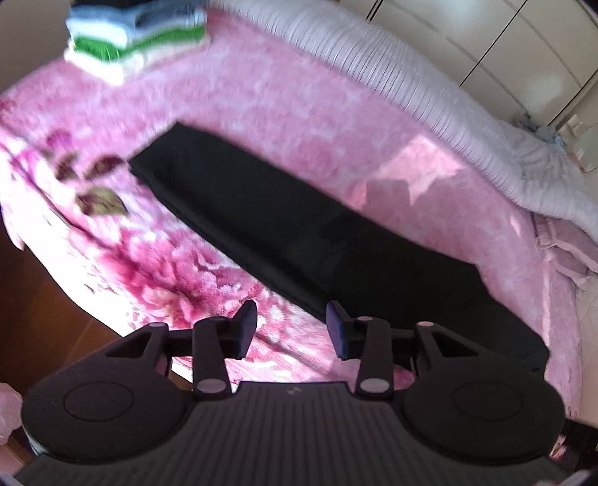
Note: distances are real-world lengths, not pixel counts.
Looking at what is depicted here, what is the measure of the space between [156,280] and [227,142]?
0.863 ft

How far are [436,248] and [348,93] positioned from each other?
1.655 ft

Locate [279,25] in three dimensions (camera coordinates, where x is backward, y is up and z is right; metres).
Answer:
(-0.709, 0.686, -0.047)

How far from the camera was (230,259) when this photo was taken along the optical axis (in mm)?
338

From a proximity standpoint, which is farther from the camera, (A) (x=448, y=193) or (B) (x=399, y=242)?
(A) (x=448, y=193)

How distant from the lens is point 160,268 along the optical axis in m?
0.30

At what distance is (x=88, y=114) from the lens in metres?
0.36

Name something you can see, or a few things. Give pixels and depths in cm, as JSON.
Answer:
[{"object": "long black garment", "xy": [299, 232], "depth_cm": 40.0}, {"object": "pink floral blanket", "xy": [262, 112], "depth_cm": 53.7}]

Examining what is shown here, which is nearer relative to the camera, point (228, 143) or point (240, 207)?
point (240, 207)

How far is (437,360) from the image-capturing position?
0.07m

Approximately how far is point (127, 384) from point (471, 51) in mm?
2467

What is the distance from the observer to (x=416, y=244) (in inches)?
18.34

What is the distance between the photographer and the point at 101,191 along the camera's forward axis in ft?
1.01

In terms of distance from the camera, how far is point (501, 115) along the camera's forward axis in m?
1.69

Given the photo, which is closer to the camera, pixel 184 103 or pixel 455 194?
pixel 184 103

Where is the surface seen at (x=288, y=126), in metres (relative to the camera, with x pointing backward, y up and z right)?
(-0.543, 0.229, -0.011)

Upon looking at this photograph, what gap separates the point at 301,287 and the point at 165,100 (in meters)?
0.43

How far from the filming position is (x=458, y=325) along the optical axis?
16.02 inches
